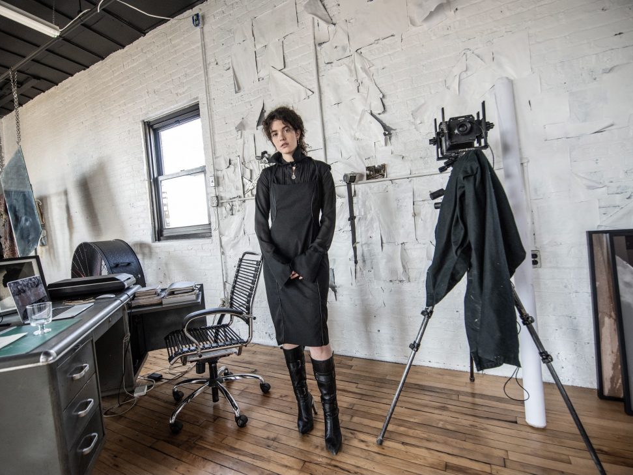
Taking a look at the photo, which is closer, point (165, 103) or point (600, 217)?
point (600, 217)

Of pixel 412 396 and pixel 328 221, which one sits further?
pixel 412 396

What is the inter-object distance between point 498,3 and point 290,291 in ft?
7.37

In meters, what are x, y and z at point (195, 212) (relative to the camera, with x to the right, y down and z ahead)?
(-1.43, -0.29, 3.75)

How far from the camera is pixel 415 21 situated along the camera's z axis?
2.27 m

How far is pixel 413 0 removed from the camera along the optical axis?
2250mm

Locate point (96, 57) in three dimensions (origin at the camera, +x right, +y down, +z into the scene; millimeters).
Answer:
(-2960, -2413, 4276)

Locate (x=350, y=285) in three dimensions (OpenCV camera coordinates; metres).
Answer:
(0.29, 0.41, 2.70)

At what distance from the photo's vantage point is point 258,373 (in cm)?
257

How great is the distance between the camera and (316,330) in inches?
63.7

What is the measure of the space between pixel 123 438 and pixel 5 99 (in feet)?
21.4

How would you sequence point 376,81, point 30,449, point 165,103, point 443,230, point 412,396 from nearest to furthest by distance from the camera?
point 30,449 → point 443,230 → point 412,396 → point 376,81 → point 165,103

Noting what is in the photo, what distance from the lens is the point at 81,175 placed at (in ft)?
15.7

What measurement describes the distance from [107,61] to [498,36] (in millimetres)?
4652

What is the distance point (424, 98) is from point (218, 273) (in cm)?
259

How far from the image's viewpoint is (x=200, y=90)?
11.2 ft

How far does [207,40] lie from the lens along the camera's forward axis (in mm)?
3307

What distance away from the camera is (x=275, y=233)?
5.71 ft

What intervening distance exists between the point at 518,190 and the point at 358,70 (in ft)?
5.06

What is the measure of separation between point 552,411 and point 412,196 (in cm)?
154

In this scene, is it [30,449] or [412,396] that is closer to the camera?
[30,449]

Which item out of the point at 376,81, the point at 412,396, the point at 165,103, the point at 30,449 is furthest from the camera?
the point at 165,103

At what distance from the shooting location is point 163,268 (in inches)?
154
